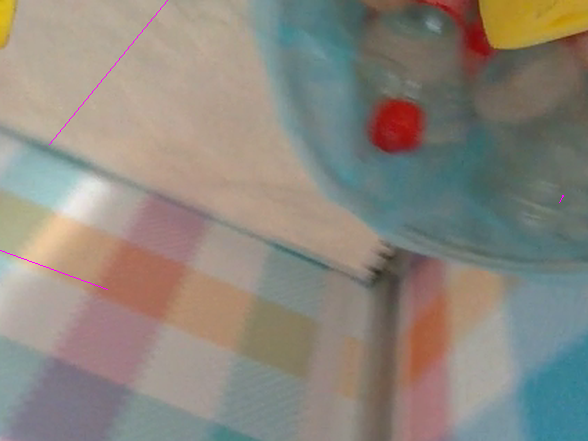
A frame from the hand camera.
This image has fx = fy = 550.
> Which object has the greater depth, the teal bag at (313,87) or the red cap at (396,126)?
the red cap
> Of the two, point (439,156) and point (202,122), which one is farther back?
point (202,122)
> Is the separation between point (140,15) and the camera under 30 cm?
nope
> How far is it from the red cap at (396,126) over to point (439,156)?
4.2 cm
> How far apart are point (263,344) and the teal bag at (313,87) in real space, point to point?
41.8 cm
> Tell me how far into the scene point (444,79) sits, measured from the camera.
35.7 cm
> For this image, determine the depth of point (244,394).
56.9 cm
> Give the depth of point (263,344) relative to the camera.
62.2 cm
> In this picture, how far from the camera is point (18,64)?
60.8 cm
